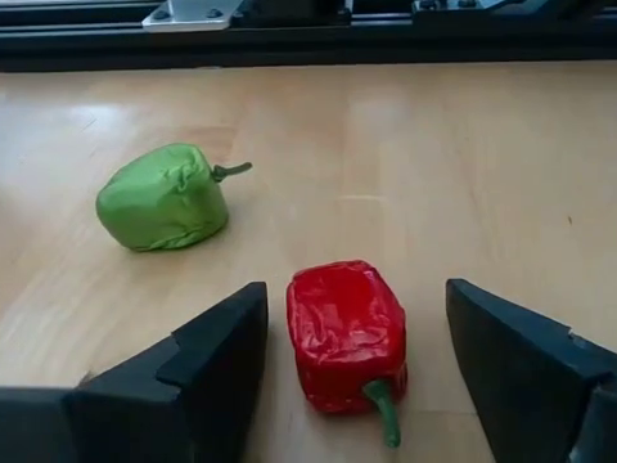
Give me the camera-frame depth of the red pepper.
About 8.6 centimeters
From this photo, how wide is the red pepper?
About 2.2 centimeters
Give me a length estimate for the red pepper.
About 3.4 centimeters
